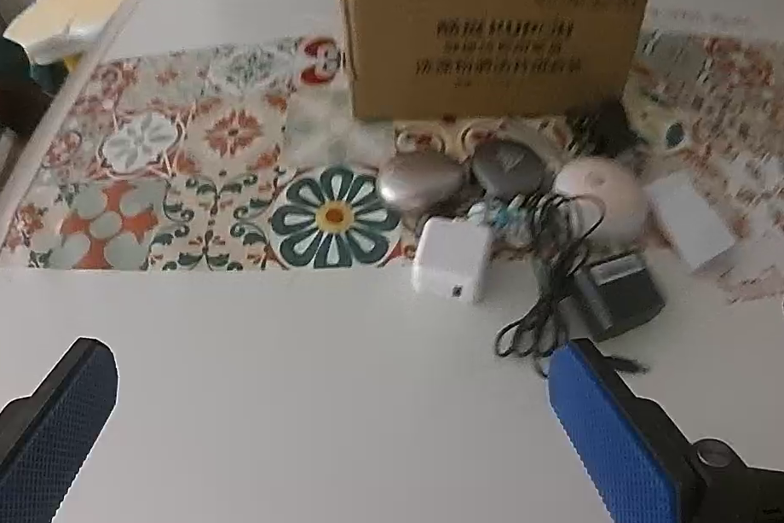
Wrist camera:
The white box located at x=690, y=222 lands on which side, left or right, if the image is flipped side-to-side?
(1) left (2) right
(1) left
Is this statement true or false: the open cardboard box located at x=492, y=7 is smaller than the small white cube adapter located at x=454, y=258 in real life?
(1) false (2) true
(1) false
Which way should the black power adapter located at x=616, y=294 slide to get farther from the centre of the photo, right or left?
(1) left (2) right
(2) right
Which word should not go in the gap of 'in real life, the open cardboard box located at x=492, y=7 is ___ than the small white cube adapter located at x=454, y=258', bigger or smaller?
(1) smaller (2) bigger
(1) smaller
